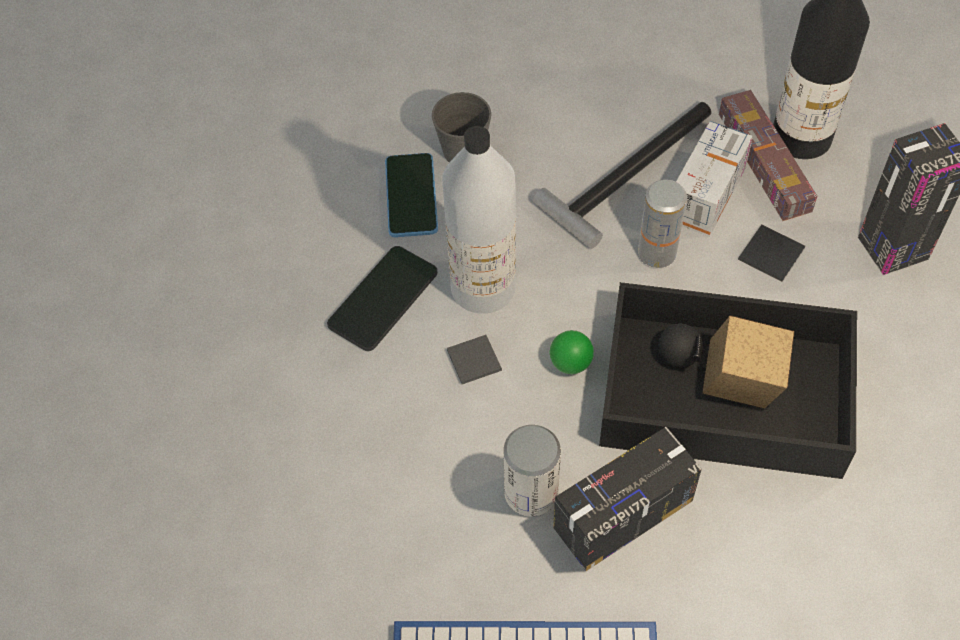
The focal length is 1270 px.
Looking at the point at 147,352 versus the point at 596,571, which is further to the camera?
the point at 147,352

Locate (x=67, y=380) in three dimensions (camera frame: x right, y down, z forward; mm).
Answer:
(-540, 79, 1663)

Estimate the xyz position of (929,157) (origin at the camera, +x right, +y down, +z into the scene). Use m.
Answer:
(0.552, -0.200, 1.561)

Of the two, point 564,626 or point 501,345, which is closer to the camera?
point 564,626

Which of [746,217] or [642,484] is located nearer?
[642,484]

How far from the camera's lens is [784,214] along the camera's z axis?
1.758 metres

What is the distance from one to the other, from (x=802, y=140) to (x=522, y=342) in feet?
1.658

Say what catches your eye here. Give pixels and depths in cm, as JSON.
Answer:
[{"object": "ball", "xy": [678, 345], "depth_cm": 160.4}, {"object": "phone", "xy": [382, 298], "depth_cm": 171.0}]

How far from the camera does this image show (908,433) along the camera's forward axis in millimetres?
1591

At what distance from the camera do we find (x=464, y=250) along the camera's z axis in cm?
158.8

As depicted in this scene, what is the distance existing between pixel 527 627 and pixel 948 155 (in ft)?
2.521

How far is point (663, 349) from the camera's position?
5.304ft

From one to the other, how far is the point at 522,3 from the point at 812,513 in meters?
0.939

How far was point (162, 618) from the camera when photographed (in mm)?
1487

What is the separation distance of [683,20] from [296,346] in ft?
2.663

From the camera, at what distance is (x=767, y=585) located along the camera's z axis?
149.0 cm

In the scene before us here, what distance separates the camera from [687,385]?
163.3 centimetres

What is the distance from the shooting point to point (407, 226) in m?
1.774
